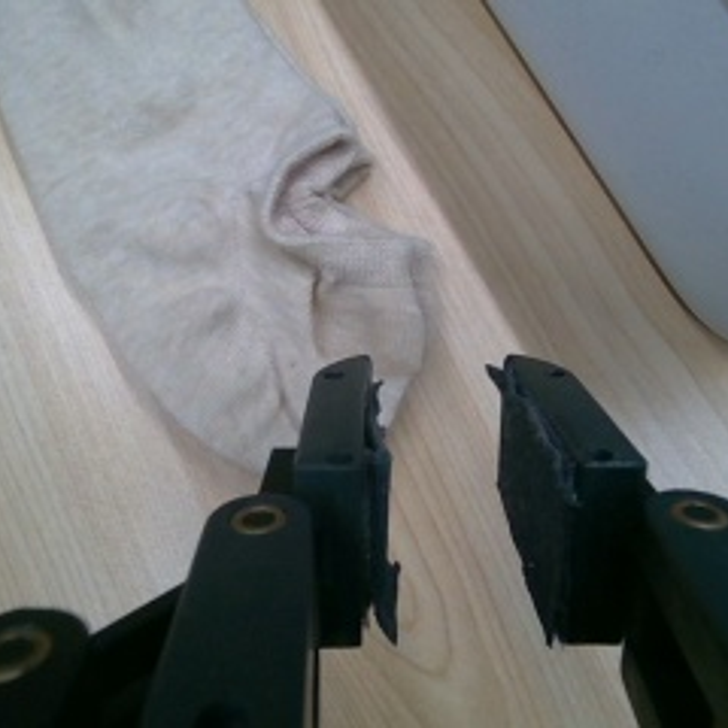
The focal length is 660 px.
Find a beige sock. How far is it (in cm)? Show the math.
Position in the image: (192, 159)
Opposite edges: (70, 284), (338, 112)
Apparent span = sqrt((338 - 70)^2 + (284 - 112)^2) = 318 px
True span: about 9.1 cm
Depth = focal length * true span / apparent span = 660 * 9.1 / 318 = 18.9 cm
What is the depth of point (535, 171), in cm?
19.2
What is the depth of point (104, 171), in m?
0.188
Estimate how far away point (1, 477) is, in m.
0.169
